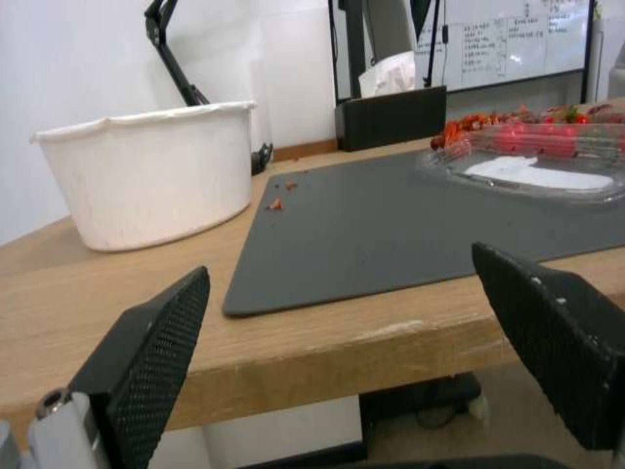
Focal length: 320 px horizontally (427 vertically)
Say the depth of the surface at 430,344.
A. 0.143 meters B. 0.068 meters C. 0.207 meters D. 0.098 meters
A. 0.143 meters
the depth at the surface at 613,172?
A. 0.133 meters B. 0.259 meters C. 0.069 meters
B. 0.259 meters
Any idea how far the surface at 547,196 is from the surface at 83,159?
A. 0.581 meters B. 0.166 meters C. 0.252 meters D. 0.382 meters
D. 0.382 meters
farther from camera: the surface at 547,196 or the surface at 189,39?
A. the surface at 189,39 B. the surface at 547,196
A. the surface at 189,39
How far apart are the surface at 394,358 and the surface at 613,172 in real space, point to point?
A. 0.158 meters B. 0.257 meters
B. 0.257 meters
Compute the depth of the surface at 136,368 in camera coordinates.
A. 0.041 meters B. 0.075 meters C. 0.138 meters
B. 0.075 meters
